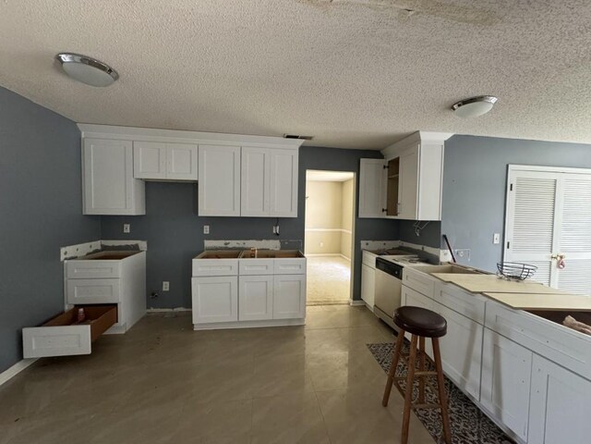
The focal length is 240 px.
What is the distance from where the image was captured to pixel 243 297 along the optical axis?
2967 mm

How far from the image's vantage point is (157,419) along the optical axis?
1700mm

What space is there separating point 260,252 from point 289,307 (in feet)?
2.97

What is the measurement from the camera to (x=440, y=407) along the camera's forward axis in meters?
1.58

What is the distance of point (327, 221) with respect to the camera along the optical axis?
7922mm

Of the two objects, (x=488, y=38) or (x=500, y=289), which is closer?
(x=488, y=38)

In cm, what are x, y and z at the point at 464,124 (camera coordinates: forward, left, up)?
(255, -180, 104)

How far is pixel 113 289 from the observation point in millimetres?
2707

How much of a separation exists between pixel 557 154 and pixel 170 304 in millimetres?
5528

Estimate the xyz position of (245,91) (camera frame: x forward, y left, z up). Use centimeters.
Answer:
(195, 41, 106)

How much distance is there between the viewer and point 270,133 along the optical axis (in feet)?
10.0

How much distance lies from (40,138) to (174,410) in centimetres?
277

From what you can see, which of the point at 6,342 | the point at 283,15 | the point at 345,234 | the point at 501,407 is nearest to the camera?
the point at 283,15

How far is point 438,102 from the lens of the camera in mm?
2051

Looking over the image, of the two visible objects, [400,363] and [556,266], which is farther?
[556,266]

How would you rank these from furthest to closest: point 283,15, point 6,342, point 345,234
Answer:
1. point 345,234
2. point 6,342
3. point 283,15

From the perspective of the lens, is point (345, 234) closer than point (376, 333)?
No

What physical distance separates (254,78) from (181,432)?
98.3 inches

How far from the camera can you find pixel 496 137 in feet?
9.77

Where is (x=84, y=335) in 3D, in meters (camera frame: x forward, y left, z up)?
(2.18, 1.92, -1.03)

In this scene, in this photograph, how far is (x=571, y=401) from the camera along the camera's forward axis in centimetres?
123

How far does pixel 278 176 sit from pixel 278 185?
12cm

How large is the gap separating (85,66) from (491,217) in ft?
13.8
